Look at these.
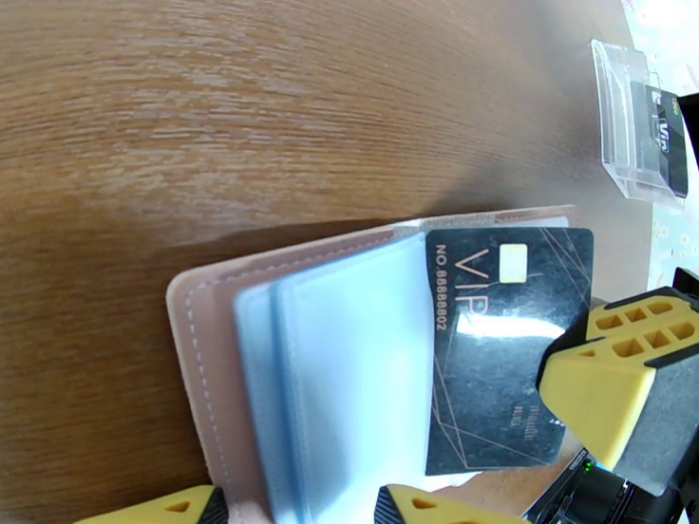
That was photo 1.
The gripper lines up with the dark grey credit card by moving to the right.
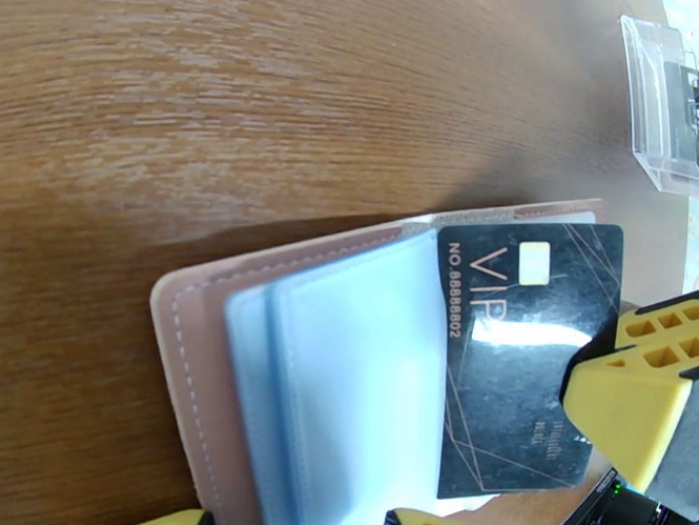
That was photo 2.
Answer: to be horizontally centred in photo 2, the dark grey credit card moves left.
